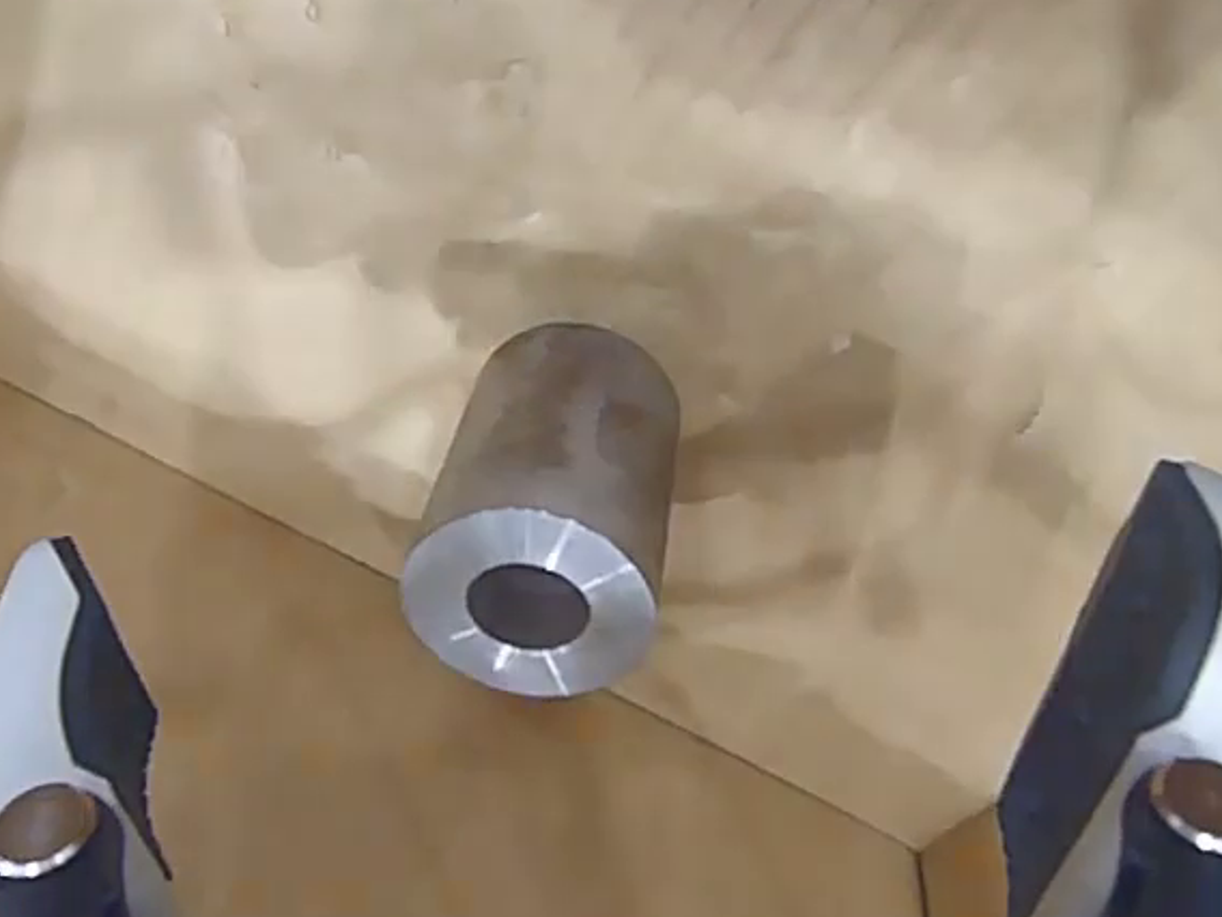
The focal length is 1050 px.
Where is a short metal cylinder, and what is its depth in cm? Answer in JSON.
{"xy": [532, 577], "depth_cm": 15.2}
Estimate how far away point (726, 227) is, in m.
0.17
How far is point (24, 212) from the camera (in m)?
0.18
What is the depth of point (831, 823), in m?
0.25
